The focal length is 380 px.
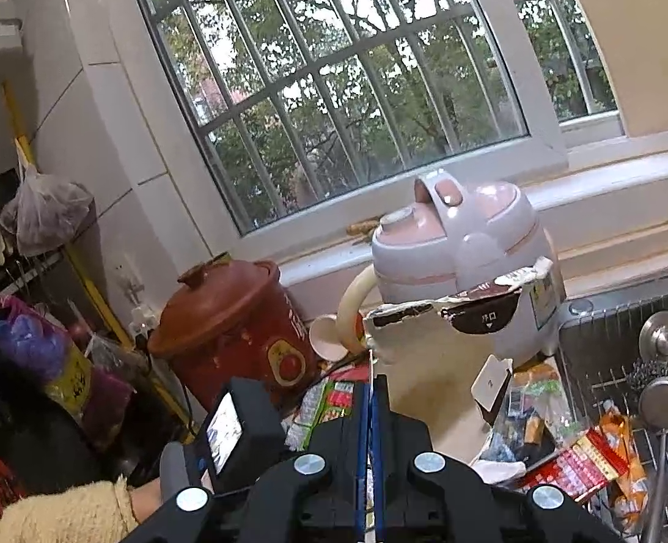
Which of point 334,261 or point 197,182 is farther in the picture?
point 197,182

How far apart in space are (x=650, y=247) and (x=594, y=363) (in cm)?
21.6

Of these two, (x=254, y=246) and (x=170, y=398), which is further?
(x=170, y=398)

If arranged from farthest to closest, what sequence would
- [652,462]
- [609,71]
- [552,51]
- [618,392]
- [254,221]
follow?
[254,221] > [552,51] > [609,71] > [618,392] > [652,462]

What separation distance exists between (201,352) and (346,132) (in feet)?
1.781

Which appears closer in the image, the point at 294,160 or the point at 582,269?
the point at 582,269

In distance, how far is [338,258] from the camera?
0.635m

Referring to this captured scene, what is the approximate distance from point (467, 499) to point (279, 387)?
0.455m

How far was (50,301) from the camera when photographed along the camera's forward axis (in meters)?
0.665

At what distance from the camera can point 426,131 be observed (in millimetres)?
710

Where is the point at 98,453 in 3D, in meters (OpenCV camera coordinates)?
(-0.426, 0.306, 0.511)

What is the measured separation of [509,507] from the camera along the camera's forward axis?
0.200 ft

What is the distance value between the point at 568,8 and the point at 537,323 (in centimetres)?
65.6

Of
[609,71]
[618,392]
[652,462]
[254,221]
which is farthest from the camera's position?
[254,221]

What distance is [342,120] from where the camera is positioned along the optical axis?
76.2 centimetres

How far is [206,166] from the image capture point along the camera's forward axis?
72.8 centimetres

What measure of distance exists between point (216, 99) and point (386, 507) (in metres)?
0.924

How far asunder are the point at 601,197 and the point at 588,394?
0.285 metres

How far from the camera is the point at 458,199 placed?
330 millimetres

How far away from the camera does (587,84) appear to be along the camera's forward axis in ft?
1.798

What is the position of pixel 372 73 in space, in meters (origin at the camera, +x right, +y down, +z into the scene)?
(0.071, -0.413, 0.701)

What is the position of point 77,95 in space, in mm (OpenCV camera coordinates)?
(-533, -368, 577)

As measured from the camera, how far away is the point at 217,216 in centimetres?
75.9
